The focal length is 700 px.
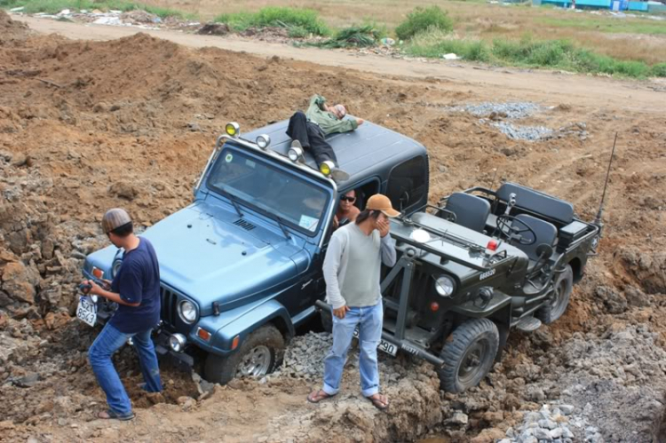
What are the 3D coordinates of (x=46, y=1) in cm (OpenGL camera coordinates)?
(-1288, 991, -3164)

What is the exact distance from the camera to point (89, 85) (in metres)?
14.6

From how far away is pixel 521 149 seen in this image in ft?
43.2

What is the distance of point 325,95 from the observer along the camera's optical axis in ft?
49.6

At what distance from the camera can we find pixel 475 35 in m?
31.3

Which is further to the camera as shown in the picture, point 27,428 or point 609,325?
point 609,325

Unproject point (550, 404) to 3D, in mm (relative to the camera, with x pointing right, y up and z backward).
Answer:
(1973, -1662, -6391)

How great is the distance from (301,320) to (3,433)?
2.72 meters

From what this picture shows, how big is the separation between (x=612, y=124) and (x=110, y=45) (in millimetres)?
11565

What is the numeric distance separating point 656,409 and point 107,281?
4753 millimetres

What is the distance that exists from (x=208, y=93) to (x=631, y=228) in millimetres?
8257

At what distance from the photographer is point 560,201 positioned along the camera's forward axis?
8.25 meters

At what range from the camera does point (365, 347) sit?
5.72 meters

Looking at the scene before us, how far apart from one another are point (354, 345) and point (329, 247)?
1.75 meters

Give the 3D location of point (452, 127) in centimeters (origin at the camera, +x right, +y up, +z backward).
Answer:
(236, 186, -1391)

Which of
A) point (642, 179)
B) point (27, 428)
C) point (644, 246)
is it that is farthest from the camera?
point (642, 179)

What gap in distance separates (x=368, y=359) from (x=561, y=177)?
7771 mm

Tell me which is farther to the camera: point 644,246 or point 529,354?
point 644,246

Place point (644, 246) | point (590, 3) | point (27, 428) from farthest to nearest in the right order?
point (590, 3) > point (644, 246) > point (27, 428)

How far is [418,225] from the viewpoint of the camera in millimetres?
6711

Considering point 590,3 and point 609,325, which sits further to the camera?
point 590,3

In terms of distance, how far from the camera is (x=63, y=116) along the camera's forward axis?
12.5 meters

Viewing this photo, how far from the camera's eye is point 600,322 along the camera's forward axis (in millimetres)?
8156
